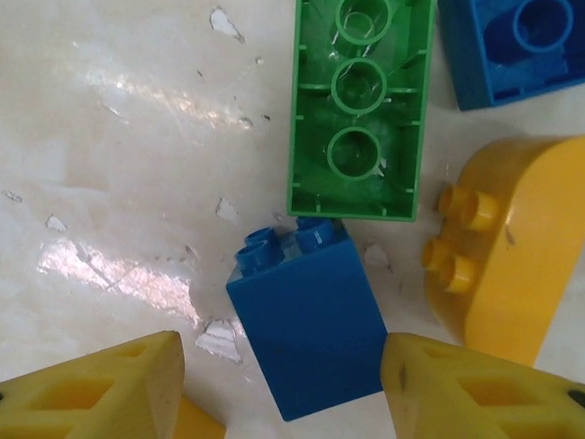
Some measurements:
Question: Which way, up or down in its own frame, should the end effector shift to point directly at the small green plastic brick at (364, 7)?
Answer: up

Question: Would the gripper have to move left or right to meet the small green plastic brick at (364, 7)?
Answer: right

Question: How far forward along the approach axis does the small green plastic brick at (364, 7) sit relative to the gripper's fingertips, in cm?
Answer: 4.5 cm

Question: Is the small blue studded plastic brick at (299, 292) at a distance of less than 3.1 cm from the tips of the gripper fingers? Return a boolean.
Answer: true

